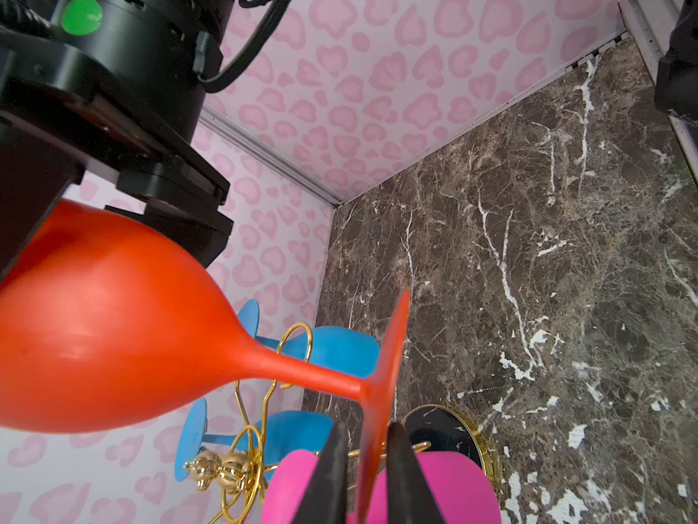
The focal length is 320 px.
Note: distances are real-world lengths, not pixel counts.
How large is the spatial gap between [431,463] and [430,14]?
0.632 metres

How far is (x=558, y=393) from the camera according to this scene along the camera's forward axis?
0.364m

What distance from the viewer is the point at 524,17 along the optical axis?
1.710 feet

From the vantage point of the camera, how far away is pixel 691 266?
0.312 meters

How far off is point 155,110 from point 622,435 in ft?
1.494

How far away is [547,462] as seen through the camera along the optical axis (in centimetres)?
34.9

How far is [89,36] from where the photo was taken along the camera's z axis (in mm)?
120

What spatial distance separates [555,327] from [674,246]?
146mm

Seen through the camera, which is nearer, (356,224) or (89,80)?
(89,80)

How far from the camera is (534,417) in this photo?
374 mm

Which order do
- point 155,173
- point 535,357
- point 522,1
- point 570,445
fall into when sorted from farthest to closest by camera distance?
point 522,1
point 535,357
point 570,445
point 155,173

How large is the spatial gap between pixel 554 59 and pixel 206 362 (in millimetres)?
731

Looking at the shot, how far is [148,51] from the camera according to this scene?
0.126 meters

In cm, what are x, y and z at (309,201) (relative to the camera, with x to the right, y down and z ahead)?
(-11.6, -16.7, 93.9)

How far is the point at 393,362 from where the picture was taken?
0.293ft

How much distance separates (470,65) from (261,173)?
0.551 m

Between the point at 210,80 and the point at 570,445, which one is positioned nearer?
the point at 210,80

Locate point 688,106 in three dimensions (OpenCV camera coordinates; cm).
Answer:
(29.5, -12.6, 25.9)

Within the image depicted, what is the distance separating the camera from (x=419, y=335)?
21.52 inches

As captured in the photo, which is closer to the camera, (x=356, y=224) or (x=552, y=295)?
(x=552, y=295)

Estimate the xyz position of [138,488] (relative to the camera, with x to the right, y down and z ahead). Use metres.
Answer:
(-0.352, 0.355, 0.555)

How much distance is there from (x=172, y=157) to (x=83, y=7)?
5.5 cm

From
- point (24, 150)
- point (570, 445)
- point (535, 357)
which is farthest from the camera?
point (535, 357)
